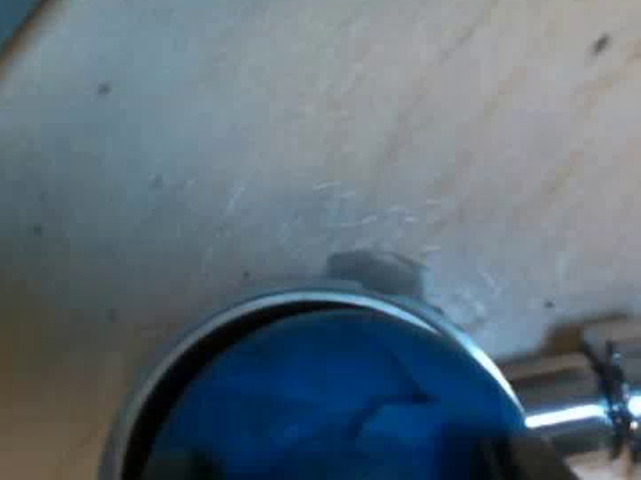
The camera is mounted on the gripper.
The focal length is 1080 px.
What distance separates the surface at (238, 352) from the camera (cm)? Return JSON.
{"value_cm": 12.8}
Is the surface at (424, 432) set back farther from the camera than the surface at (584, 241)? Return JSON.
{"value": false}
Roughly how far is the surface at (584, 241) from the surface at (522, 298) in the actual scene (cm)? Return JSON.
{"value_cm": 1.5}
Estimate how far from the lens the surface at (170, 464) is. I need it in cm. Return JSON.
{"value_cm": 10.8}
